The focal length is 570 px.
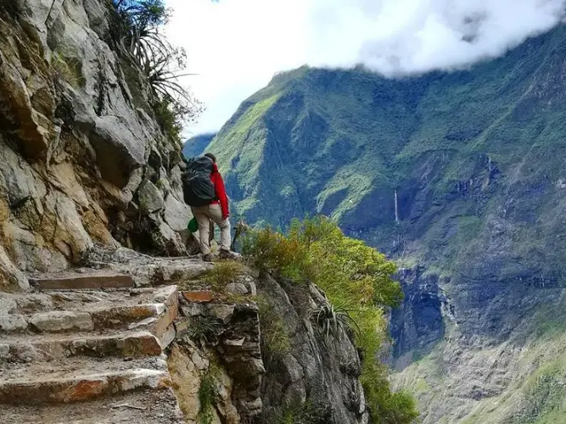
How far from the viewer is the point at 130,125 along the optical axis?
13.0m

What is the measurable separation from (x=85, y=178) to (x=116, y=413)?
7.58m

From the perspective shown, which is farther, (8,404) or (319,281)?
(319,281)

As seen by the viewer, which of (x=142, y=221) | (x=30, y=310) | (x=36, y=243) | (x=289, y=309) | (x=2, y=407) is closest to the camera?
(x=2, y=407)

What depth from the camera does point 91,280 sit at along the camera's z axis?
740 centimetres

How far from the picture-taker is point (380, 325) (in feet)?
62.2

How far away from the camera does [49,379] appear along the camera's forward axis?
4582 millimetres

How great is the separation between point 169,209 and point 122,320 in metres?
8.84

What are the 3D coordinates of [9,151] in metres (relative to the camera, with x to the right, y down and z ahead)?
(-3.98, -0.88, 8.32)

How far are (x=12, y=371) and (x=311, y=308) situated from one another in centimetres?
691

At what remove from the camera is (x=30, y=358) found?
16.8 ft

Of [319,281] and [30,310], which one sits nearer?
[30,310]

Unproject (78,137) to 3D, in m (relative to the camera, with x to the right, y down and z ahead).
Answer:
(-3.85, -1.40, 10.72)

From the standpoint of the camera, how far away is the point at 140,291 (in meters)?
7.06

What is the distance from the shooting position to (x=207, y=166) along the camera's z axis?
1063 cm

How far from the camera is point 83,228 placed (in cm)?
995

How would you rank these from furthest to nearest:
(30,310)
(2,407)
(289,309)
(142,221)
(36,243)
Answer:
(142,221) → (289,309) → (36,243) → (30,310) → (2,407)

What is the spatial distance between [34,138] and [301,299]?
556cm

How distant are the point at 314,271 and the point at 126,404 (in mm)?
7712

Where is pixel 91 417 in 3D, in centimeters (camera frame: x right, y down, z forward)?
(-143, 154, 425)

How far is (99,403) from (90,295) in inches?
98.4

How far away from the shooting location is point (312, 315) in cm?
1112

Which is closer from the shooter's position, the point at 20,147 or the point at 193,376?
the point at 193,376
